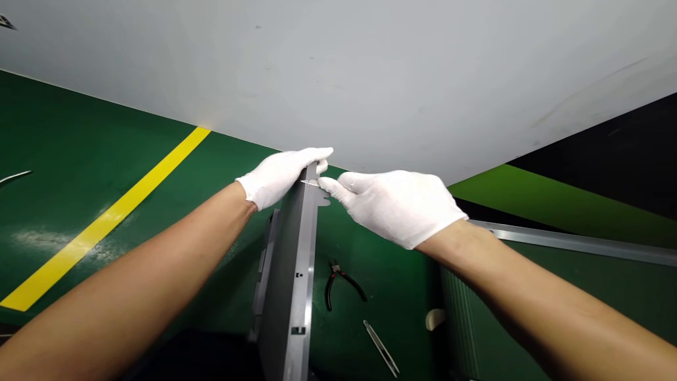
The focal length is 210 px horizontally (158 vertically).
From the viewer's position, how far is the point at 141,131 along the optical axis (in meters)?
0.542

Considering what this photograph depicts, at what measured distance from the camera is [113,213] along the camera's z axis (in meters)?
0.441

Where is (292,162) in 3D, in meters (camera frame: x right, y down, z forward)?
(-0.056, -0.044, 0.244)

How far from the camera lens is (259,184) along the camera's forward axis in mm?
228

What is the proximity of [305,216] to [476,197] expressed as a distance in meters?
1.155

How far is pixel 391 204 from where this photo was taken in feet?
0.646

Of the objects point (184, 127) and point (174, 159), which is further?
point (184, 127)

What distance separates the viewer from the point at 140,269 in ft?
0.514

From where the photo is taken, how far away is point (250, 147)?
2.293 ft

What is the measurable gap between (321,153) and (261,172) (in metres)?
0.085

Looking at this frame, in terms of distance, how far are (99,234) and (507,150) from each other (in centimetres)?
110.6

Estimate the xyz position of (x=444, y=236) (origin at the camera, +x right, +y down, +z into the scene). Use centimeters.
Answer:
(8.6, 5.1, 19.3)

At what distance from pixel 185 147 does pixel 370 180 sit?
2.203 ft

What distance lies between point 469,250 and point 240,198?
0.222 meters

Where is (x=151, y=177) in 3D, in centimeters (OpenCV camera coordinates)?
(-53.2, -4.9, 51.5)

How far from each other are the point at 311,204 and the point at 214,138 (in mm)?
634

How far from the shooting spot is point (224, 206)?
212mm

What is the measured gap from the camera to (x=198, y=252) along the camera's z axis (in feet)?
0.612

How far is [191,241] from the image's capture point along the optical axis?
18.7 centimetres
